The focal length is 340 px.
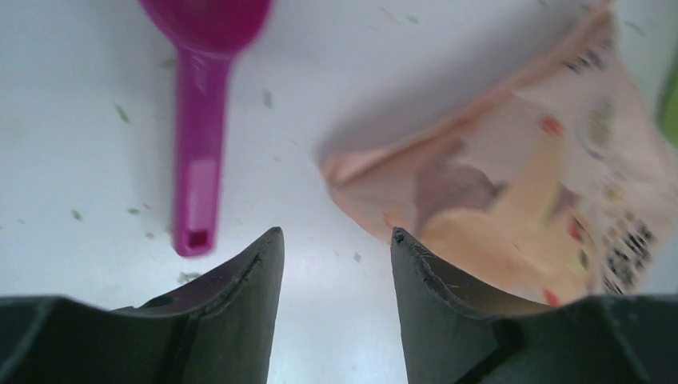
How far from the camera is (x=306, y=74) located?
0.208 metres

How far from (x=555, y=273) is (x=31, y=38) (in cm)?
34.3

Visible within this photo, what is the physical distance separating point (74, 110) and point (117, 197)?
0.048 m

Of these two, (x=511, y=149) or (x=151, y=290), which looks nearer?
(x=151, y=290)

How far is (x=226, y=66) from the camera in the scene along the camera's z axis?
0.154 m

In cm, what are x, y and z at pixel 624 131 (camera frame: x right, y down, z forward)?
(23.6, -5.1, 28.3)

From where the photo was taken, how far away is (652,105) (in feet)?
1.203

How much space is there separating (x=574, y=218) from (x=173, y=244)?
28.2 centimetres

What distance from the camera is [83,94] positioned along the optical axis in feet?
0.547

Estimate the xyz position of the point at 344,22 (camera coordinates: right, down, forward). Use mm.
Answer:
(2, -103, 207)

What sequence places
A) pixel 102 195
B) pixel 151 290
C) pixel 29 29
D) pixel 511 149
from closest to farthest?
pixel 29 29 < pixel 102 195 < pixel 151 290 < pixel 511 149

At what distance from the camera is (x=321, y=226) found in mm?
247

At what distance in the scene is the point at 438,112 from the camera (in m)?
0.255

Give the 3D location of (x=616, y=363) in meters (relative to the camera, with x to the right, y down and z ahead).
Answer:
(0.026, 0.016, 0.032)

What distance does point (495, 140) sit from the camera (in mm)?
233

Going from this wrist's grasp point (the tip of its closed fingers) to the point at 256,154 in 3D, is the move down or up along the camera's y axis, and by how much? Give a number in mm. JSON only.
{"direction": "up", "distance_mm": 41}

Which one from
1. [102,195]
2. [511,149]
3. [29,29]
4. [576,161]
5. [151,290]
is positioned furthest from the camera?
[576,161]

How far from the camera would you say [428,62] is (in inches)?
9.39

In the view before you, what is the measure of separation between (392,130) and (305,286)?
131mm

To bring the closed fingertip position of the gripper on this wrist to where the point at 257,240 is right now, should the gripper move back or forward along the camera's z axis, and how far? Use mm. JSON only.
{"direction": "back", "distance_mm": 23}

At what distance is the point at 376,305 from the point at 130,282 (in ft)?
0.611

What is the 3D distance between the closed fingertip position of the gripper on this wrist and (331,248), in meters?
0.109

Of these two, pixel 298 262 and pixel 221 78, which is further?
pixel 298 262

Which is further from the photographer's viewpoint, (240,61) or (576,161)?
(576,161)

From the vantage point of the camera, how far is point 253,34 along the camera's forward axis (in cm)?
15.5

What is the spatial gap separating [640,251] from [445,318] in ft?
1.180

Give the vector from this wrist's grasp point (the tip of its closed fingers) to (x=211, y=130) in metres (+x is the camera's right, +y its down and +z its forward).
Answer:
(-0.060, -0.048, 0.014)
